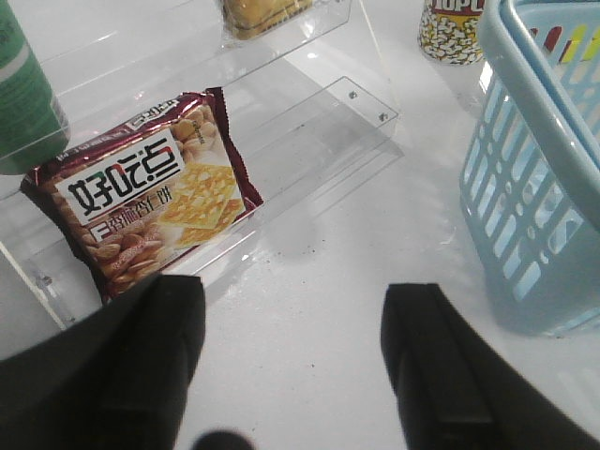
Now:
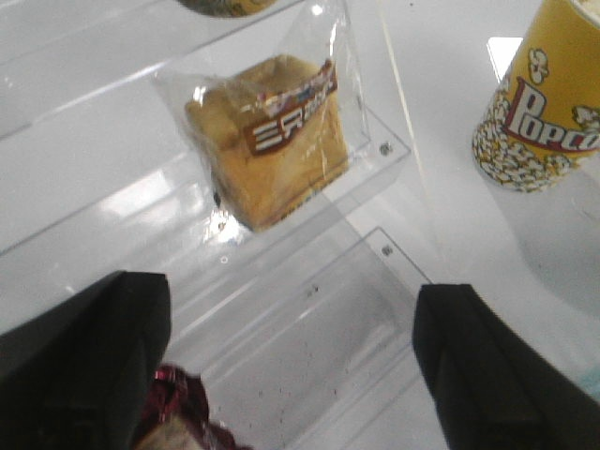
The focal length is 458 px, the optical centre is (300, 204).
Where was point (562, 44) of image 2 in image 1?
out of view
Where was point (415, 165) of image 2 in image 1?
[375, 54]
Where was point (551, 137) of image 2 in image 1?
[463, 3]
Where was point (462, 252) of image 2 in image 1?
[412, 101]
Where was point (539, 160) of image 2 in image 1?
[460, 28]
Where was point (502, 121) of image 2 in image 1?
[430, 5]
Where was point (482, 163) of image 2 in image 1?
[425, 48]
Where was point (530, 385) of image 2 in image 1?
on the gripper
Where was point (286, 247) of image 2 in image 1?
[280, 105]
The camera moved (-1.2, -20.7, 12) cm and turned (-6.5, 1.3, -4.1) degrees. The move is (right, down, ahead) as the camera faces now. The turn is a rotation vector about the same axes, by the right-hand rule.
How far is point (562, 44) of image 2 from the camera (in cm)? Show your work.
In image 1: out of view, so can't triangulate
Depth by eye ≈ 30.1 cm
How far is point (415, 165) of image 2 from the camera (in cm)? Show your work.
In image 1: (375, 54)
Lens distortion: small
Corrected for the turn = (375, 54) rotated by (6.5, -1.3, 4.1) degrees = (380, 0)
Disparity in y = 0 - 165 = -165 px
Pixels from centre = 0 - 204 = -204 px
Depth = (focal length * move down - pixels from centre * move ahead) / disparity = (458 * (-20.7) - (-204) * 12) / (-165) = (-9480.6 - (-2448)) / (-165) = -7032.6 / (-165) = 42.6 cm
